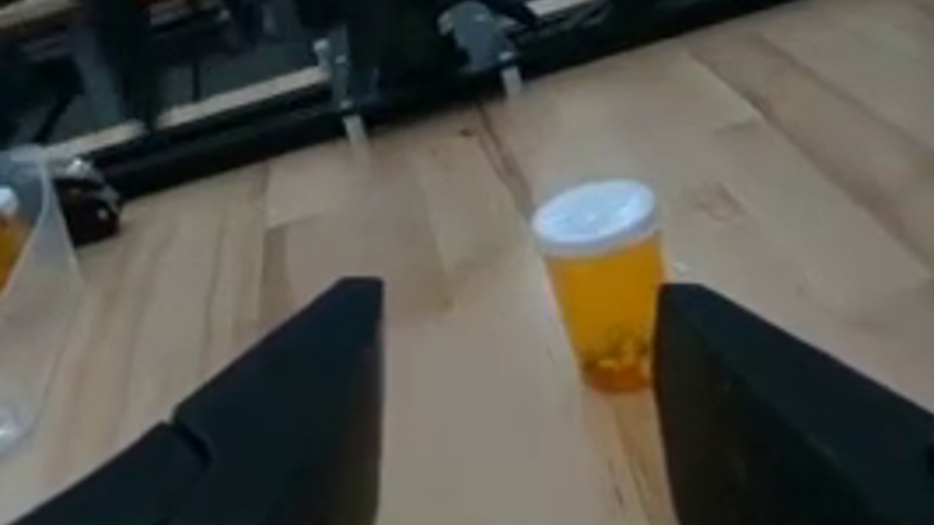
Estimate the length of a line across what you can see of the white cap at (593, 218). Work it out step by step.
Physical size ~ 4.3 cm
Edges: (538, 233), (656, 203)
Size in the image = sqrt((656 - 538)**2 + (233 - 203)**2) = 122 px
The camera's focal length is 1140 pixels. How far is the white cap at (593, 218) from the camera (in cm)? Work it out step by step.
Distance = focal length * physical size / size in the image = 1140 * 4.3 / 122 = 40.2 cm
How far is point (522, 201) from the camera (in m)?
0.60
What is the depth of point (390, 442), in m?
0.43
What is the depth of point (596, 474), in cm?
38.1
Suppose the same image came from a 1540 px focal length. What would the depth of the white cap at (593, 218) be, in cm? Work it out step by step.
Distance = focal length * physical size / size in the image = 1540 * 4.3 / 122 = 54.3 cm
